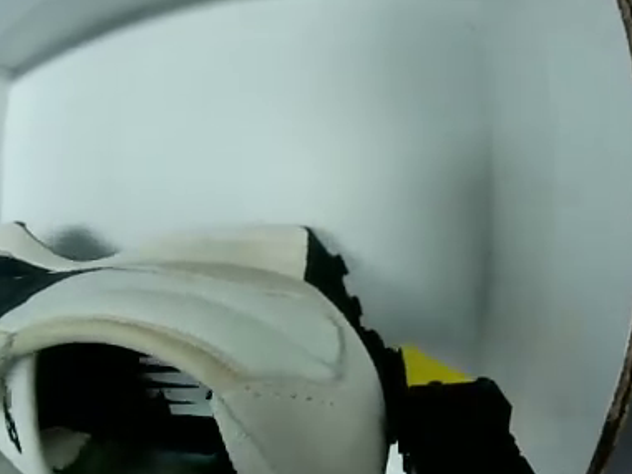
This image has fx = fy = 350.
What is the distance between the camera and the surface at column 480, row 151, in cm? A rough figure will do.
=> 14 centimetres
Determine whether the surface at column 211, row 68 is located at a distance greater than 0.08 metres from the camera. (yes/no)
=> yes
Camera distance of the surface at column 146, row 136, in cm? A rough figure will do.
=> 17 centimetres
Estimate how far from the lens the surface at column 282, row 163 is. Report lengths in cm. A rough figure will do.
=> 16 centimetres
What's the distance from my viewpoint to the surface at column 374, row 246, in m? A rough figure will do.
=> 0.15 metres
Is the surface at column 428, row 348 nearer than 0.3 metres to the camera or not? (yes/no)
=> yes
